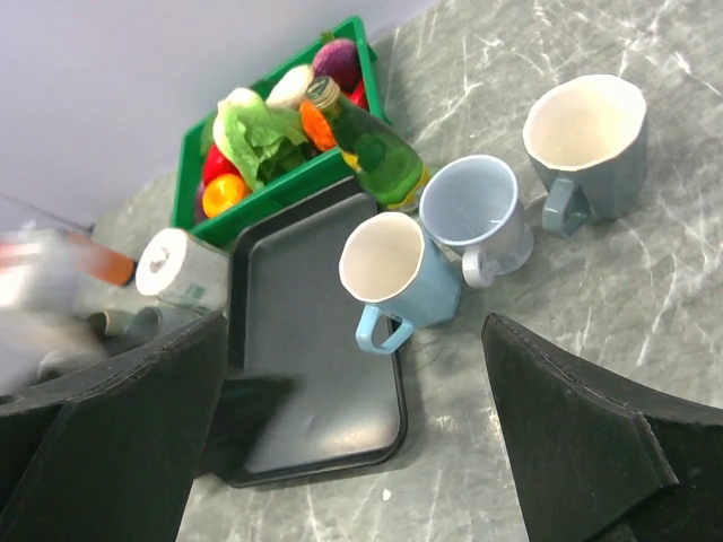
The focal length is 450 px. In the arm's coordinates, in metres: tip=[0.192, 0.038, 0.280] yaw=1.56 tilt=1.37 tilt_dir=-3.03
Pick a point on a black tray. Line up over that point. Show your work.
Black tray: at (292, 311)
Where the gripper would land: (547, 420)
Error right in the image ≈ -0.284 m
Error up in the image ≈ 0.151 m
Image right, in the arm's axes = (cos(yaw), sin(yaw)) = (cos(1.56), sin(1.56)) = (0.011, 1.000)
Image up, in the arm's axes = (-sin(yaw), cos(yaw)) = (-1.000, 0.011)
Move = error right × image right + error up × image up = -0.284 × (0.011, 1.000) + 0.151 × (-1.000, 0.011) = (-0.154, -0.282) m
Target = tip + move = (0.192, 0.038) + (-0.154, -0.282) = (0.038, -0.244) m
Distance to move = √((-0.154)² + (-0.282)²) = 0.321 m
Lined up to begin with (within 0.02 m)? 0.321 ≥ 0.02, so no
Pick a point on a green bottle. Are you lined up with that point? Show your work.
Green bottle: at (390, 169)
Where the gripper would land: (547, 420)
Error right in the image ≈ -0.095 m
Error up in the image ≈ 0.240 m
Image right, in the arm's axes = (cos(yaw), sin(yaw)) = (cos(1.56), sin(1.56)) = (0.011, 1.000)
Image up, in the arm's axes = (-sin(yaw), cos(yaw)) = (-1.000, 0.011)
Move = error right × image right + error up × image up = -0.095 × (0.011, 1.000) + 0.240 × (-1.000, 0.011) = (-0.241, -0.092) m
Target = tip + move = (0.192, 0.038) + (-0.241, -0.092) = (-0.049, -0.054) m
Distance to move = √((-0.241)² + (-0.092)²) = 0.258 m
Lined up (within 0.02 m)? 0.258 ≥ 0.02, so no
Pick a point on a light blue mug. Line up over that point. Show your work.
Light blue mug: at (395, 270)
Where the gripper would land: (547, 420)
Error right in the image ≈ -0.095 m
Error up in the image ≈ 0.130 m
Image right, in the arm's axes = (cos(yaw), sin(yaw)) = (cos(1.56), sin(1.56)) = (0.011, 1.000)
Image up, in the arm's axes = (-sin(yaw), cos(yaw)) = (-1.000, 0.011)
Move = error right × image right + error up × image up = -0.095 × (0.011, 1.000) + 0.130 × (-1.000, 0.011) = (-0.131, -0.094) m
Target = tip + move = (0.192, 0.038) + (-0.131, -0.094) = (0.061, -0.056) m
Distance to move = √((-0.131)² + (-0.094)²) = 0.161 m
Lined up to begin with (within 0.02 m)? 0.161 ≥ 0.02, so no
